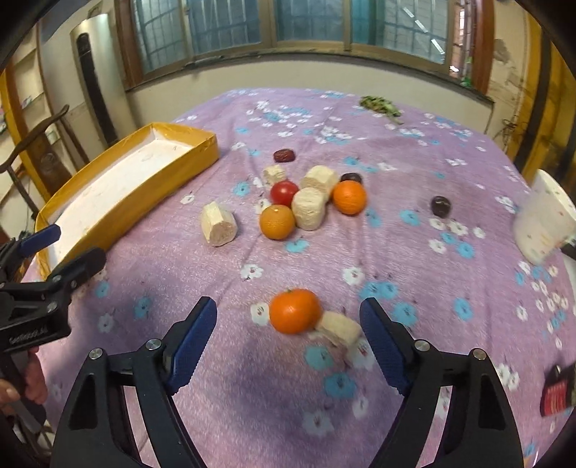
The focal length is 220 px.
The photo places the surface at column 226, row 88 at a depth of 1169 millimeters.
Taking depth into account, the surface at column 336, row 125 and the surface at column 219, row 59 are 1264 millimeters apart.
Along the camera's viewing axis, the surface at column 349, row 76 is 930 millimeters out.
The surface at column 219, row 59 is at a depth of 1020 millimeters.
The photo places the surface at column 388, row 268 at a depth of 177 millimeters.
The surface at column 148, row 295 and the surface at column 296, row 167 sit about 224 millimeters from each other.
The depth of the surface at column 296, row 167 is 273 millimeters.
Measured in 3D, the distance from the surface at column 388, row 268 to the surface at column 349, row 76 is 1215 millimeters.
